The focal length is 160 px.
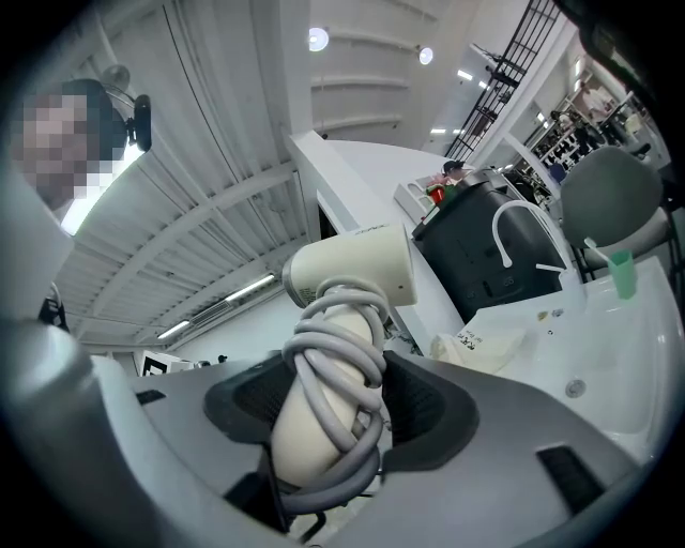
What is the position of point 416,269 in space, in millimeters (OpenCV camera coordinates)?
(437, -8, 876)

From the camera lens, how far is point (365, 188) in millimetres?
1039

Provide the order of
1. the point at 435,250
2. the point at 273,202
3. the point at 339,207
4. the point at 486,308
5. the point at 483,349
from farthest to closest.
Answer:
the point at 273,202
the point at 339,207
the point at 435,250
the point at 486,308
the point at 483,349

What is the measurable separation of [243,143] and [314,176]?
96.1 cm

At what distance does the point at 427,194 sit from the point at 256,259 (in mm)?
3293

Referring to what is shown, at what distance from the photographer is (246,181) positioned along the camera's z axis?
165.4 cm

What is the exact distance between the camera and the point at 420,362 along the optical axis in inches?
2.86

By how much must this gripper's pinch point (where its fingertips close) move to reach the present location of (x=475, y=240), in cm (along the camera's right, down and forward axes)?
(63.6, -19.5, 51.1)

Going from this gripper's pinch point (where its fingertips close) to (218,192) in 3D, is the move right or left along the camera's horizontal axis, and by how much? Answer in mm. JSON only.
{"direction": "left", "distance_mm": 1472}

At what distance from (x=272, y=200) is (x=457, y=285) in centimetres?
247.3

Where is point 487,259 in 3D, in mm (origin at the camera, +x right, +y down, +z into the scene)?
(677, -51, 593)

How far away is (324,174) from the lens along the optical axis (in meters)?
1.063

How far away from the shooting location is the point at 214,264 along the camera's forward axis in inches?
103.32

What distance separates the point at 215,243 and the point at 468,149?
7.546 m

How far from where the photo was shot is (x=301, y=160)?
1.270 meters

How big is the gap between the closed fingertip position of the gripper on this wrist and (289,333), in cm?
466.9

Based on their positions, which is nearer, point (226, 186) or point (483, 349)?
point (483, 349)

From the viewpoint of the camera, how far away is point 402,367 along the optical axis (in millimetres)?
70

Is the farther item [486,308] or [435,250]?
[435,250]

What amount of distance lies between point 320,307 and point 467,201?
83.8 cm

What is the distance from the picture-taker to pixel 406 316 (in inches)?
36.09

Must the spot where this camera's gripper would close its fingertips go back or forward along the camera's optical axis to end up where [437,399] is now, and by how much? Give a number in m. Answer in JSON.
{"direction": "back", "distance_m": 0.058}

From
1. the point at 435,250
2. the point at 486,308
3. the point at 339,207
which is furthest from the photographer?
the point at 339,207

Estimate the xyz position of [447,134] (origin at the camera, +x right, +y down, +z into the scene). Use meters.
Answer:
(3.827, -4.876, 4.092)

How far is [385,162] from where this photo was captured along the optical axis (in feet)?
8.670

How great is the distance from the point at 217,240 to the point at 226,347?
11.490 ft

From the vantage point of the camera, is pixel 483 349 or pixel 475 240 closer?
pixel 483 349
